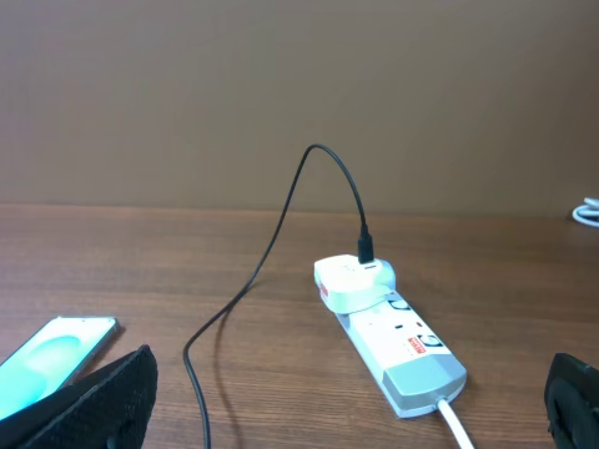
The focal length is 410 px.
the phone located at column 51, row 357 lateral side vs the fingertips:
left
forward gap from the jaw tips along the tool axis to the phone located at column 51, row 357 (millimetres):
191
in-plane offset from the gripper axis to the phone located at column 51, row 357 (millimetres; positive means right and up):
-258, -176
